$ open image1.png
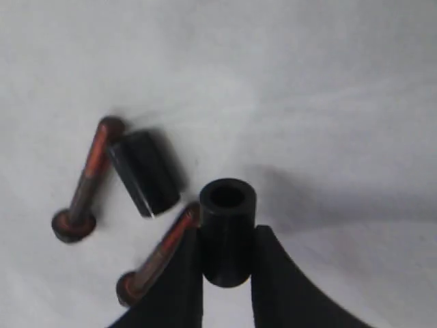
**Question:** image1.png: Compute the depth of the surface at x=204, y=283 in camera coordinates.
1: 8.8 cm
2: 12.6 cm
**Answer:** 1: 8.8 cm

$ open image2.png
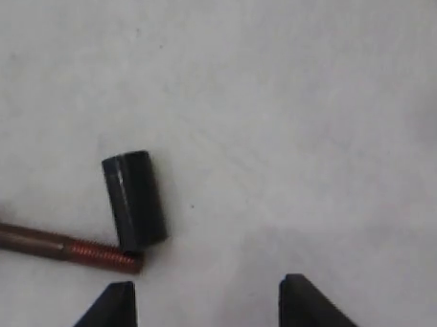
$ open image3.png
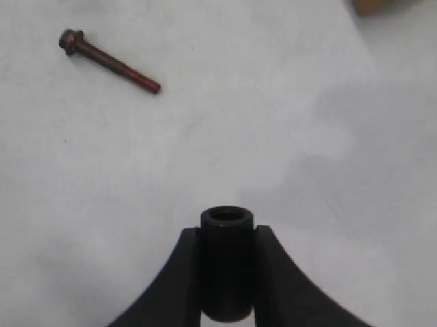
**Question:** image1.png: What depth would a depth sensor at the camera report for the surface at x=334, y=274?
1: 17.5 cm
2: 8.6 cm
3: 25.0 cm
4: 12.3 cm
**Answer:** 4: 12.3 cm

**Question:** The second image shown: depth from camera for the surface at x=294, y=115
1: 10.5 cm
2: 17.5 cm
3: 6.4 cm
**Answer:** 2: 17.5 cm

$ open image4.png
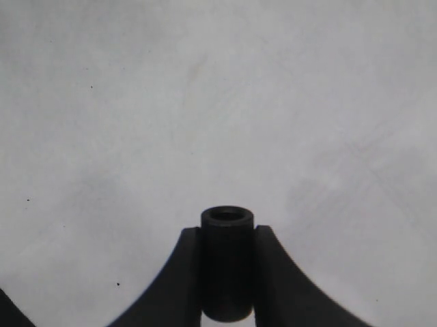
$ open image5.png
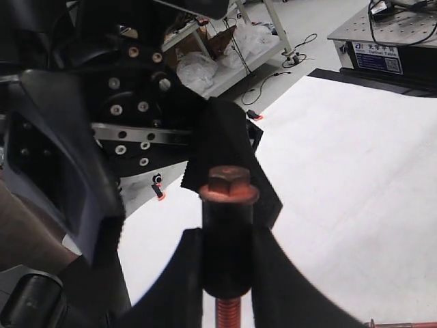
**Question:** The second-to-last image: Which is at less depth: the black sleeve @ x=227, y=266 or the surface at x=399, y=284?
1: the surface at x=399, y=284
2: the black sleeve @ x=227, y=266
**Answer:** 2: the black sleeve @ x=227, y=266

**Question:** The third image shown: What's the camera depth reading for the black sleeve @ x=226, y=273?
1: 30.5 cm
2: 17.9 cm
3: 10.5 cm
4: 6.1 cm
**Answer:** 3: 10.5 cm

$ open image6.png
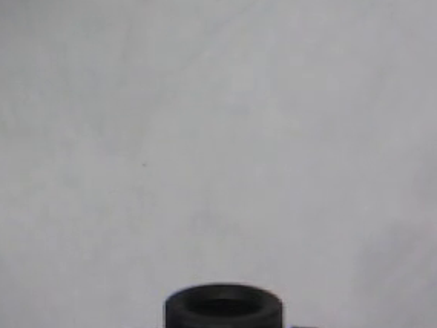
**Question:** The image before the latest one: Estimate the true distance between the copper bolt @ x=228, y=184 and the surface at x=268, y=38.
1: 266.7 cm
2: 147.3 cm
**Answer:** 1: 266.7 cm

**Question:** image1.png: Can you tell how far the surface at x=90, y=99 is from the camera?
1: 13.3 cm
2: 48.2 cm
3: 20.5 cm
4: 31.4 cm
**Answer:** 1: 13.3 cm

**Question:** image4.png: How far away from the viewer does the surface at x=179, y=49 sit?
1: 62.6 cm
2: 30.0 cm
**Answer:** 2: 30.0 cm

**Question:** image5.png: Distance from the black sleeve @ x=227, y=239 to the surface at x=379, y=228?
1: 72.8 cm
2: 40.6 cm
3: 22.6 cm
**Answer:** 2: 40.6 cm

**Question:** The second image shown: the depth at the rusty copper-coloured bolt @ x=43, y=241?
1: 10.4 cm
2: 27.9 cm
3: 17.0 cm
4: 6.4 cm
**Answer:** 3: 17.0 cm

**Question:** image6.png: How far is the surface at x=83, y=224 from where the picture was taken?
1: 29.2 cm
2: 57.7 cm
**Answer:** 1: 29.2 cm

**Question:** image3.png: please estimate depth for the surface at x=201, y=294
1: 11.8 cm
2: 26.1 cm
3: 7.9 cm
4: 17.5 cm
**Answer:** 3: 7.9 cm

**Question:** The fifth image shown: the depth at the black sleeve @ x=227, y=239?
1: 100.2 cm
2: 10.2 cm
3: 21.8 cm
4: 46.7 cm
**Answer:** 2: 10.2 cm

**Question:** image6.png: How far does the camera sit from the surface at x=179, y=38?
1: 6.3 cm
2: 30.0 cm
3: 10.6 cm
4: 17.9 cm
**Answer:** 2: 30.0 cm

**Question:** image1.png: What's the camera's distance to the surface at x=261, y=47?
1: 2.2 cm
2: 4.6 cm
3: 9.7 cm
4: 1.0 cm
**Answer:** 3: 9.7 cm

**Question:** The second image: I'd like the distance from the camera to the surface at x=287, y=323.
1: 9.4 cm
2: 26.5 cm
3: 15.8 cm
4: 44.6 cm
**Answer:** 1: 9.4 cm

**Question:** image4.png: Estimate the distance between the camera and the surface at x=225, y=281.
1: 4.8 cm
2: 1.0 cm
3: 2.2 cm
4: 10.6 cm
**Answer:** 4: 10.6 cm

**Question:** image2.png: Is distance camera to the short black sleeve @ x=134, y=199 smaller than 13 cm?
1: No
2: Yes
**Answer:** 1: No

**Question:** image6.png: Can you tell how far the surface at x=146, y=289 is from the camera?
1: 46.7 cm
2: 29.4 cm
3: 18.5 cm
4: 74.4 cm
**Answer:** 2: 29.4 cm

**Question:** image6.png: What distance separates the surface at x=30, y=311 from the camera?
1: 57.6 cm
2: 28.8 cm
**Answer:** 2: 28.8 cm

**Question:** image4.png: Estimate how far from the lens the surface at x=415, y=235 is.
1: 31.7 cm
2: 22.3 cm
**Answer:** 1: 31.7 cm

